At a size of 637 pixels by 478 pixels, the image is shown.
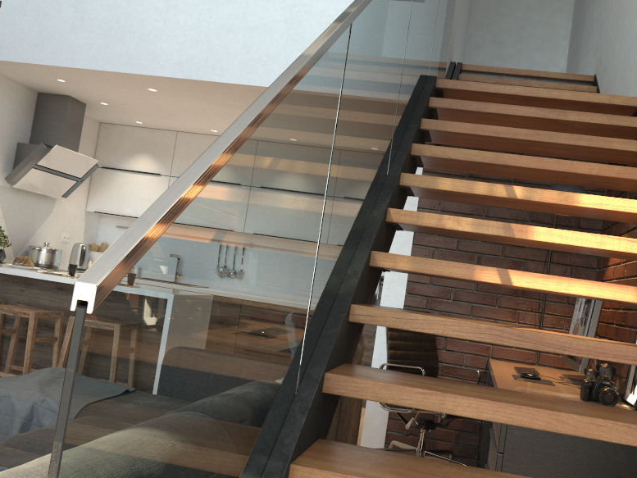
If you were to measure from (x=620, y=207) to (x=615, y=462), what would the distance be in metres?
0.92

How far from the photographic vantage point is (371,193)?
2502 millimetres

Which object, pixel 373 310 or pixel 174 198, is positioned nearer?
pixel 174 198

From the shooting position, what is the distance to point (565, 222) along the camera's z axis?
4682mm

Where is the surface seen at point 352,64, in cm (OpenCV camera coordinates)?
(9, -46, 190)

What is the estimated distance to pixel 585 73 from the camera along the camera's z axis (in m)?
6.62

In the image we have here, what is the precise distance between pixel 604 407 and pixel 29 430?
237 centimetres

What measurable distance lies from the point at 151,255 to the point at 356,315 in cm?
126

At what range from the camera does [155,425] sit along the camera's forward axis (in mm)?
967

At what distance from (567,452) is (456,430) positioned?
2.26 meters

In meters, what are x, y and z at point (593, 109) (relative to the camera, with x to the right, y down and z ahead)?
(1.47, -0.70, 3.84)

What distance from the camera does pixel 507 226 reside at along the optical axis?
99.2 inches

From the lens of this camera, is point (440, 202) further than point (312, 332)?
Yes

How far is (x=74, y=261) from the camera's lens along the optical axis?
727cm

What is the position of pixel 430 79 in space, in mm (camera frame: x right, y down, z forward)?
(598, -850, 3839)

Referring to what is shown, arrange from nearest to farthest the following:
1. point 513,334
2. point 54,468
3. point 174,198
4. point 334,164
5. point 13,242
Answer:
point 54,468, point 174,198, point 334,164, point 513,334, point 13,242

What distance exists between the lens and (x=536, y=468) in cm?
255

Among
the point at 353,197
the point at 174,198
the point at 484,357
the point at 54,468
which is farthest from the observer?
the point at 484,357

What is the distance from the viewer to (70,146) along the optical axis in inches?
264

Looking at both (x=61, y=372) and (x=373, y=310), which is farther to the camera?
(x=61, y=372)

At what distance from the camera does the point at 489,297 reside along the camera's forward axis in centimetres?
475

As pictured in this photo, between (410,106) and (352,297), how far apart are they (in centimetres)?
141

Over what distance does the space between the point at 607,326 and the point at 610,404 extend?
1.17m
